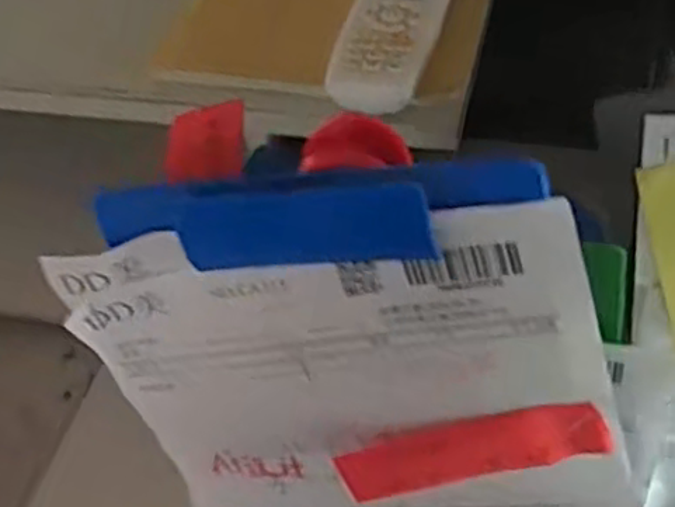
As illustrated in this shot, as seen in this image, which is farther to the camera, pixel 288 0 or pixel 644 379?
pixel 288 0

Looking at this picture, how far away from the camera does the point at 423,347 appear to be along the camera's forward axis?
244 millimetres

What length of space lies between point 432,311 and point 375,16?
0.911 feet

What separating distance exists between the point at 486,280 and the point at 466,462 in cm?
6.5

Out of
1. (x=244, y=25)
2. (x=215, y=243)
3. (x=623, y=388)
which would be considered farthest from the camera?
(x=244, y=25)

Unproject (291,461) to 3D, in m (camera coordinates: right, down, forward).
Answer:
(-0.015, 0.068, 0.288)

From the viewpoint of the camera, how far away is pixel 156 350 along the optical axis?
0.269 metres

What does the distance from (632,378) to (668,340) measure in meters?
0.023

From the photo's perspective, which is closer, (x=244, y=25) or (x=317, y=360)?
(x=317, y=360)

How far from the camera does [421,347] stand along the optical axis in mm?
244

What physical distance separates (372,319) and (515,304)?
4.0 cm

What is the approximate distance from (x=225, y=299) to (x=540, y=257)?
90 millimetres

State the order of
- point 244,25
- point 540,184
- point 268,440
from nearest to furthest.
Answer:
1. point 540,184
2. point 268,440
3. point 244,25

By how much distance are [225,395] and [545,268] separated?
113 mm

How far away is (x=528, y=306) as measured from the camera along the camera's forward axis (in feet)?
0.740

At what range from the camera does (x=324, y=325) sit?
246 millimetres

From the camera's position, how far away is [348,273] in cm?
23.5

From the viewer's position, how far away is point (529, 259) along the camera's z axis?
21.8 centimetres

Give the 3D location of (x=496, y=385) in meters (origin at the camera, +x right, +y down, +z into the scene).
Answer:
(0.045, 0.037, 0.246)

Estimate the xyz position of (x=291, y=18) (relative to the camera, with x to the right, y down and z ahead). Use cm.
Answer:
(-2.6, -13.4, 49.5)

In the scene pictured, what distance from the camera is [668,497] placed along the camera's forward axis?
1.028ft

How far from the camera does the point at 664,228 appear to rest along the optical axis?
249mm

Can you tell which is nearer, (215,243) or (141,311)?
(215,243)
